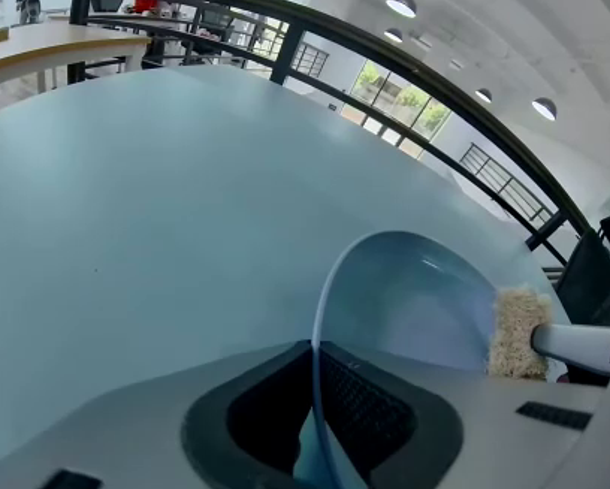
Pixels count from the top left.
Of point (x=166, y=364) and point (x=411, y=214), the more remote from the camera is point (x=411, y=214).
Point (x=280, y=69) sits 69.3 cm from the camera.
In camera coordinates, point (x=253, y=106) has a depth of 35.5 cm.
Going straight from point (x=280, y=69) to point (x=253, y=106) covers 52.3 cm.
